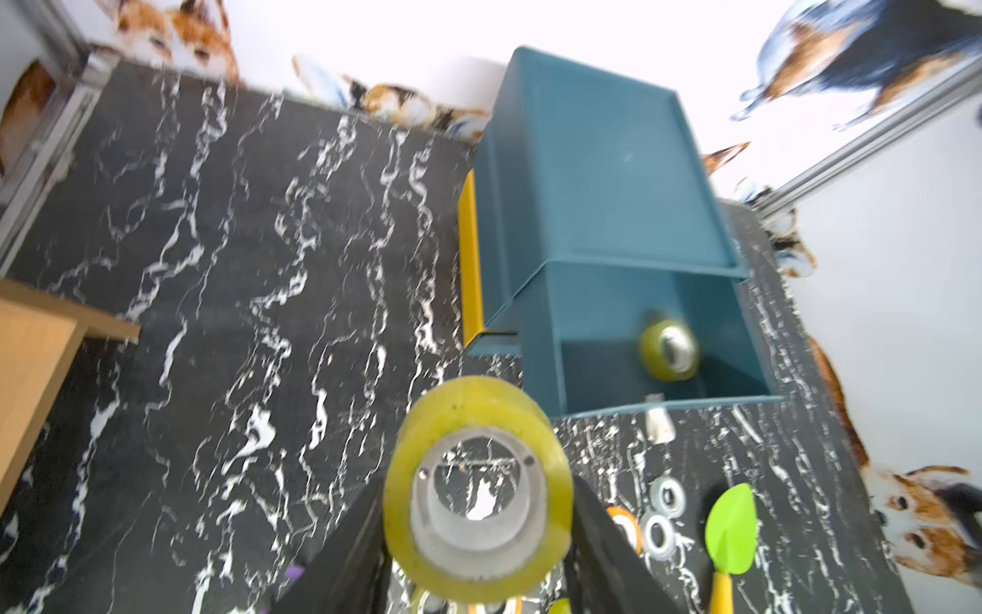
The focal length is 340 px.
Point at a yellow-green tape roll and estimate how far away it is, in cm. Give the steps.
Location: (475, 561)
Endpoints: (384, 489), (572, 489)
Size in the image = 572 - 384 = 188 px
Real size ≈ 4.5 cm
Depth = focal length · real size / size in the image = 340 · 4.5 / 188 = 8.1 cm
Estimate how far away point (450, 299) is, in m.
0.440
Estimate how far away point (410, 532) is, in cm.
8.1
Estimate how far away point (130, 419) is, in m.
0.305
